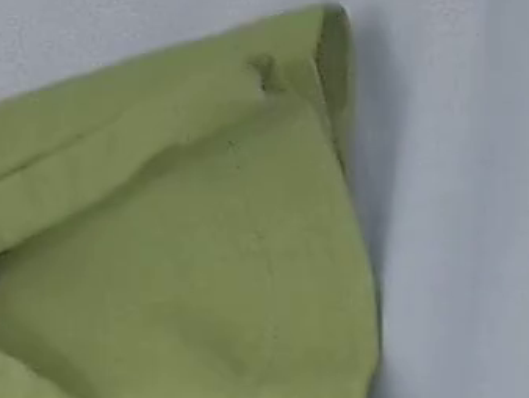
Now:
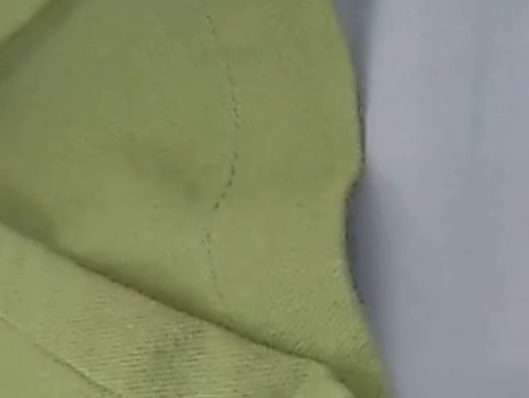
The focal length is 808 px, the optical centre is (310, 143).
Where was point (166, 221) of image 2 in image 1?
[217, 392]
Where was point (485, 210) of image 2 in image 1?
out of view
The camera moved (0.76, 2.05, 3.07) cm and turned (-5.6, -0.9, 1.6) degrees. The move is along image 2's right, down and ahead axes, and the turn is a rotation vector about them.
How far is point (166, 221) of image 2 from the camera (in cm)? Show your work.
Match in image 1: (217, 392)
Lens distortion: too large to triangulate
Depth ≈ 12.1 cm
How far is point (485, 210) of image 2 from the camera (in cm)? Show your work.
Match in image 1: out of view, so can't triangulate
Depth ≈ 10.5 cm
